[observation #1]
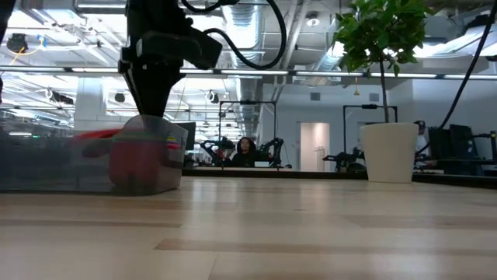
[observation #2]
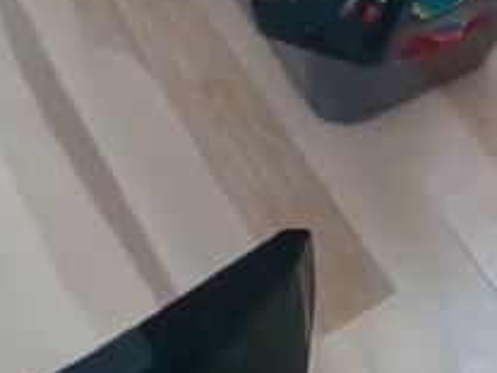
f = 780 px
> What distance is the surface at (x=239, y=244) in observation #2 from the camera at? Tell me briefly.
About 41 centimeters.
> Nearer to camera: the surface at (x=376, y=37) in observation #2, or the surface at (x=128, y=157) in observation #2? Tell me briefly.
The surface at (x=376, y=37) in observation #2 sits closer.
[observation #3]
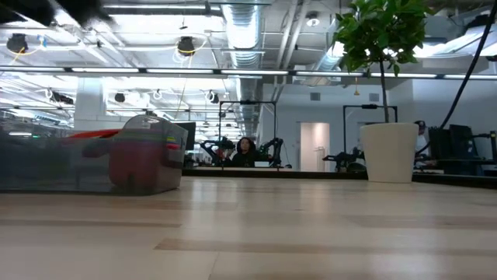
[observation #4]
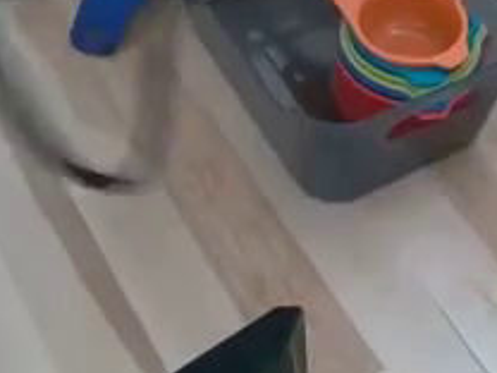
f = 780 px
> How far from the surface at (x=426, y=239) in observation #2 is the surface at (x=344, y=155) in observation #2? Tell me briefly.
Around 7 centimeters, point to point.
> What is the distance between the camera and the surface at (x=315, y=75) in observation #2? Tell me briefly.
41 centimeters.
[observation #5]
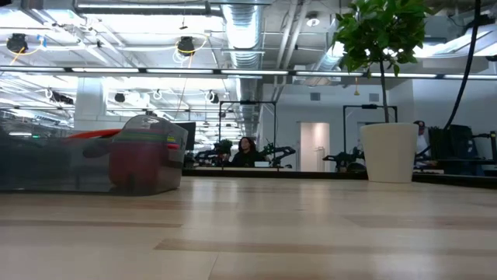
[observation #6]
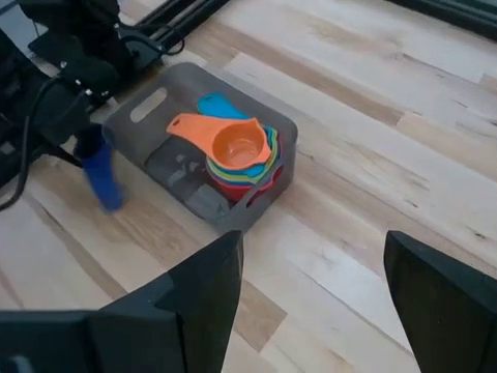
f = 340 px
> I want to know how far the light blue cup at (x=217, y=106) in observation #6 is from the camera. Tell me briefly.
Roughly 40 centimeters from the viewpoint.
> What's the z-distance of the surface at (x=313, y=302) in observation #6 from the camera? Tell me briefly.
34 centimeters.
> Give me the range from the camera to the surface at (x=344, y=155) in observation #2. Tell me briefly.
It's about 43 centimeters away.
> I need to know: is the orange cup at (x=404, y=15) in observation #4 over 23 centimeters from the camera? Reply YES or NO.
YES
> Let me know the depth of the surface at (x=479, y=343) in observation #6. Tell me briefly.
It's 6 centimeters away.
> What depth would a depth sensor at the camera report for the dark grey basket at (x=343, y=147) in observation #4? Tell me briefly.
39 centimeters.
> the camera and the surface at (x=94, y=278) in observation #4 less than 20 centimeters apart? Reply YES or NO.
NO
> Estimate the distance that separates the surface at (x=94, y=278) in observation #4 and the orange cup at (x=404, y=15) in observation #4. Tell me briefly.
Just about 22 centimeters.
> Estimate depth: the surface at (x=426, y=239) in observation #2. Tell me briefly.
Approximately 40 centimeters.
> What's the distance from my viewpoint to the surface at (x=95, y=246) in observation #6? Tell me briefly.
Estimated at 42 centimeters.
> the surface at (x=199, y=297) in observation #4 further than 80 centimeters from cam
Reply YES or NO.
NO
